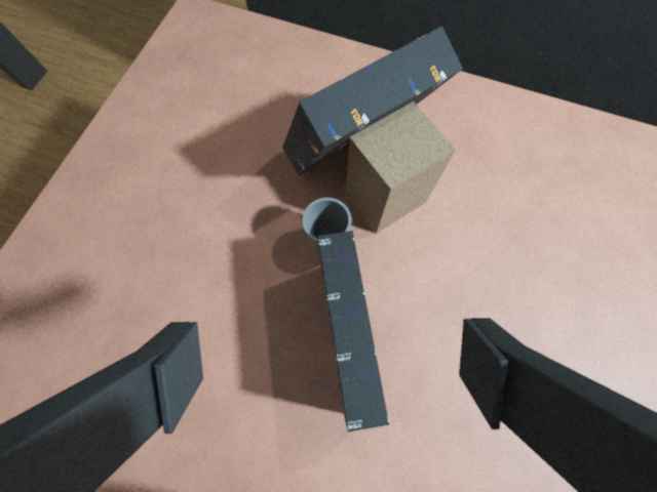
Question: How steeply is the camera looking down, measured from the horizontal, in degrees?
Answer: 71°.

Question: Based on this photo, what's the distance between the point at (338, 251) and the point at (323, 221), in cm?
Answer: 11.7 centimeters.

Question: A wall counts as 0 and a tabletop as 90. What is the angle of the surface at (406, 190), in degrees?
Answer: 0°.

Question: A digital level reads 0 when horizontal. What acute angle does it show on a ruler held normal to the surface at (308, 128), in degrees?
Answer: 1°.

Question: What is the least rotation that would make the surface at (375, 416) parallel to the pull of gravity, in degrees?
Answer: 90°.

